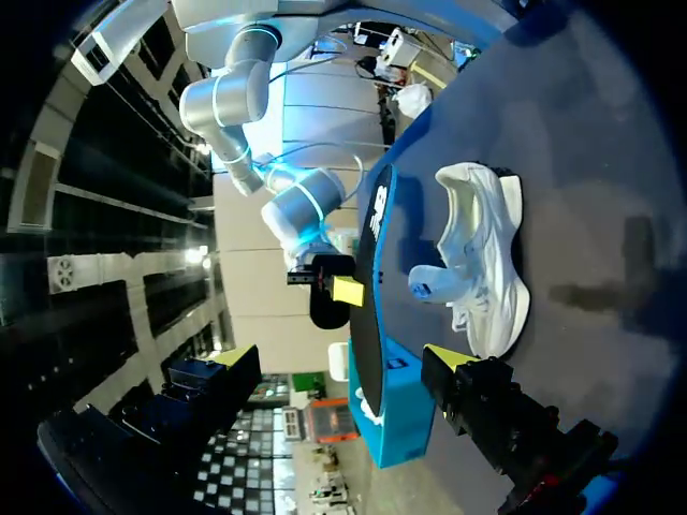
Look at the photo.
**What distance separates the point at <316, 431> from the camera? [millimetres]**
The camera is 2760 millimetres from the point at <316, 431>.

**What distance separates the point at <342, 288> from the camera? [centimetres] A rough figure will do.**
The point at <342, 288> sits about 23 centimetres away.

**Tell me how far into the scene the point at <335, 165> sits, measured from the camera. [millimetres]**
I'd estimate 2173 millimetres.

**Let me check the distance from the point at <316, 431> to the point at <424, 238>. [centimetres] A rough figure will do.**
They're about 352 centimetres apart.

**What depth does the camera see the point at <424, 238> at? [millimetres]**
The depth is 525 millimetres.

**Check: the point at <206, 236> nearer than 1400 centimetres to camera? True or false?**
true

